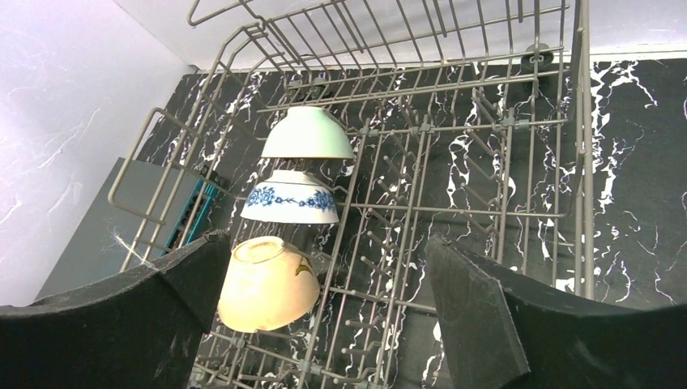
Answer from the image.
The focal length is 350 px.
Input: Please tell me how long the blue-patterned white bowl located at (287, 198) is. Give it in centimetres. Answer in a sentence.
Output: The longest visible dimension of the blue-patterned white bowl located at (287, 198) is 9.4 cm.
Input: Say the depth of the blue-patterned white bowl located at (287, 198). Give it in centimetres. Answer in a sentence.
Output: From the viewpoint of this photo, the blue-patterned white bowl located at (287, 198) is 37.8 cm away.
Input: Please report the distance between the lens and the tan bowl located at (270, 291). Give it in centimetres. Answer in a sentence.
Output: From the viewpoint of this photo, the tan bowl located at (270, 291) is 35.0 cm away.
